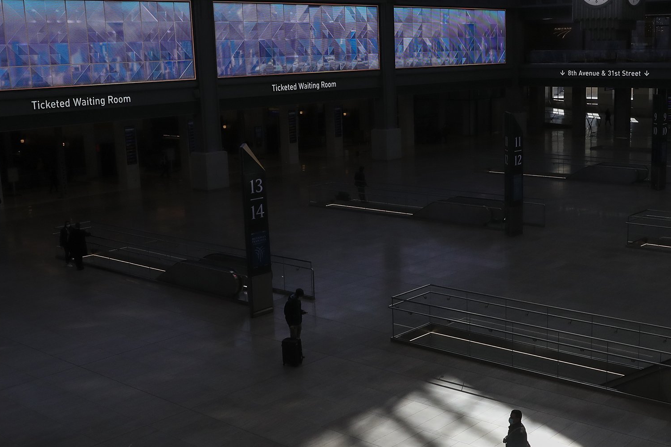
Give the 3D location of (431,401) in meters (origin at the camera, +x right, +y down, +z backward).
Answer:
(1.55, 2.88, -14.13)

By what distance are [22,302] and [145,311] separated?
3.29 meters

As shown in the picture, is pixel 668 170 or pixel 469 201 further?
pixel 668 170

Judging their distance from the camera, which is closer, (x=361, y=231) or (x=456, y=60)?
(x=361, y=231)

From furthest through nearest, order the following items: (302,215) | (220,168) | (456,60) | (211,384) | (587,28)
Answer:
(456,60)
(220,168)
(302,215)
(587,28)
(211,384)

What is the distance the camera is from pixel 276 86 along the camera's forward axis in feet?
132

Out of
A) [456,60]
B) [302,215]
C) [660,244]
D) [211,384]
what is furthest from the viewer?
[456,60]

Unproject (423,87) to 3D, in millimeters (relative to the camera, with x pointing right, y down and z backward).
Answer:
(4752, -7355, -48056)

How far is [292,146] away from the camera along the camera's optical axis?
148 ft

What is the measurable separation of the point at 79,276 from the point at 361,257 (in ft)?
24.9

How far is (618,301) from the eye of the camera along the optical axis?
19.2 m

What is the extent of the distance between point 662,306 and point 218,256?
419 inches

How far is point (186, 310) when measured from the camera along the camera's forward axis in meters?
19.8

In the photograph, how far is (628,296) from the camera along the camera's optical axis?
1958 cm

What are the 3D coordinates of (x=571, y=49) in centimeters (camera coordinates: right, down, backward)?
(1573, -1156, -5905)

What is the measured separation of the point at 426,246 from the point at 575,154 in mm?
22953

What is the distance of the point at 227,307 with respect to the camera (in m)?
20.0

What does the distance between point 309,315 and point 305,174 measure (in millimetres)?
22778

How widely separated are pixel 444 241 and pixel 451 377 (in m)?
11.1

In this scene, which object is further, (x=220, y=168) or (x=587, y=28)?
(x=220, y=168)

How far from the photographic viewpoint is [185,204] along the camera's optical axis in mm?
34072

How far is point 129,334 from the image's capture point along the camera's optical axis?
18.2m

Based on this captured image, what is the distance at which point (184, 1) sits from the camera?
36283mm
